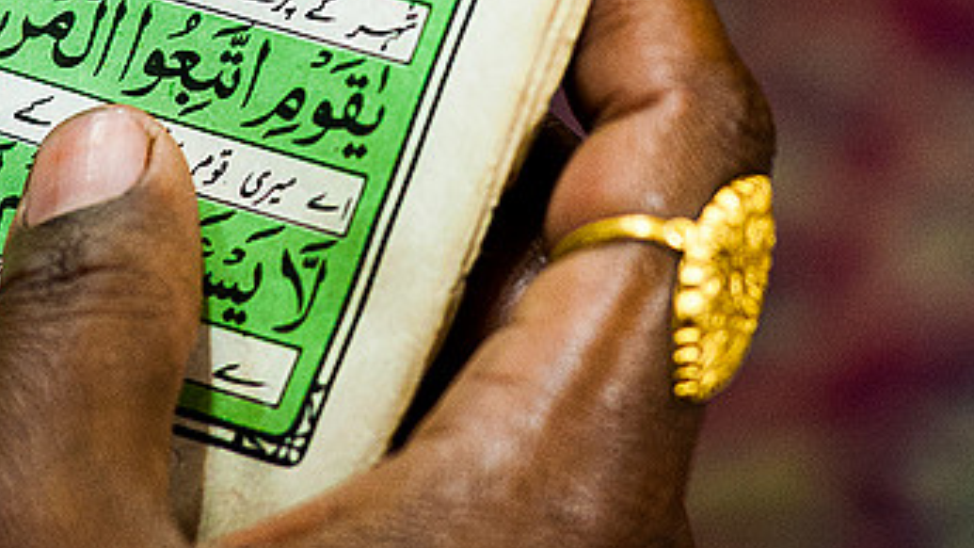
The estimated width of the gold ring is 2.1 centimetres.
